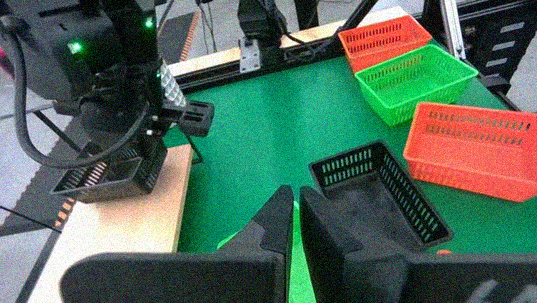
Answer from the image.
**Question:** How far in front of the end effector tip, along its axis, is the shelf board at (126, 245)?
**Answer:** approximately 210 millimeters

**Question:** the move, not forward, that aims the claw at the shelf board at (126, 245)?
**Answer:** 210 millimeters left, 190 millimeters down

